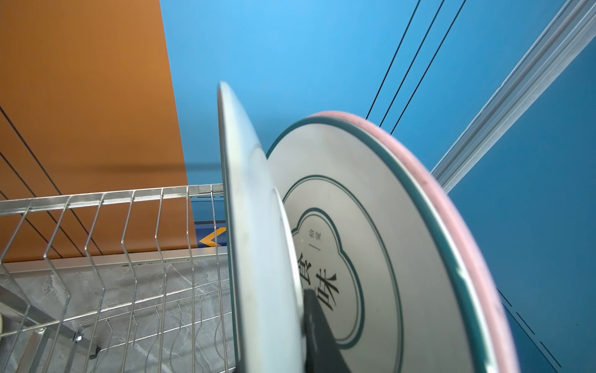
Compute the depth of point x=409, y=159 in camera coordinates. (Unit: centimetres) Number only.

7.4

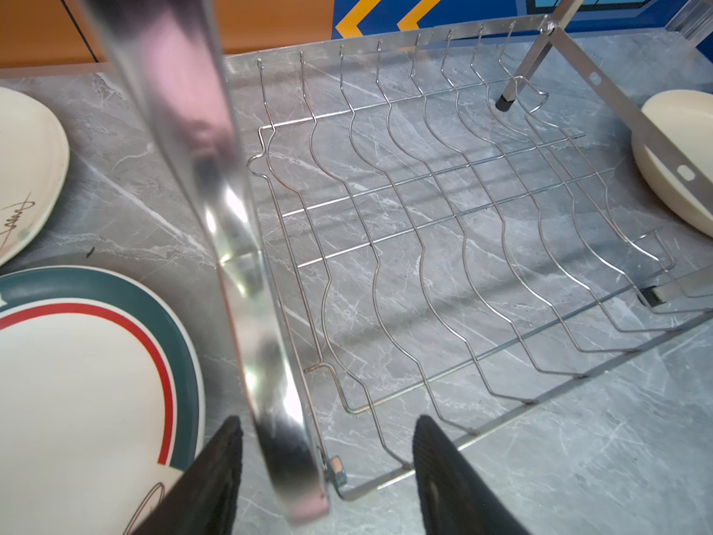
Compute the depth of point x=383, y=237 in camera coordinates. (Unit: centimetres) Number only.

26.3

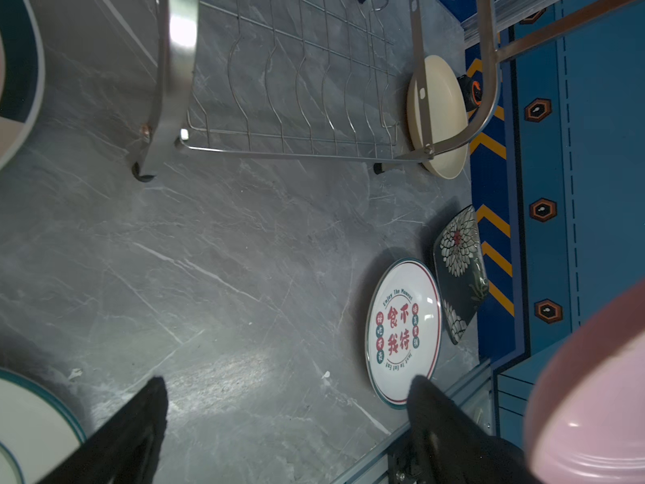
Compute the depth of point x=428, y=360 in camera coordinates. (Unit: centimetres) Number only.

47.2

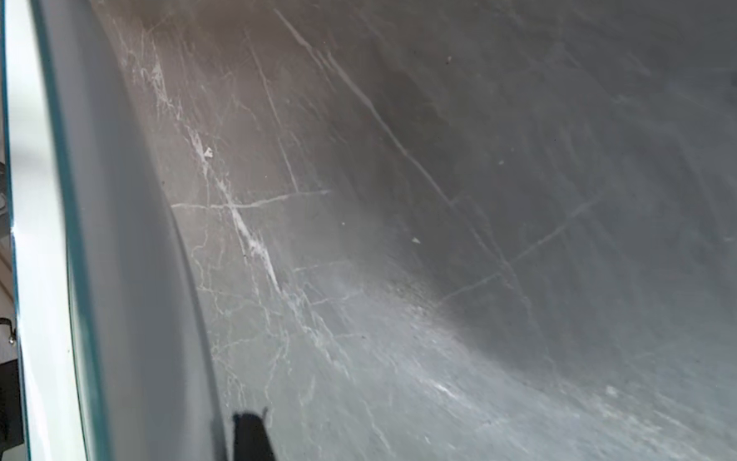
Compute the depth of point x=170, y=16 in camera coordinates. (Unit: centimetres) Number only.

32.1

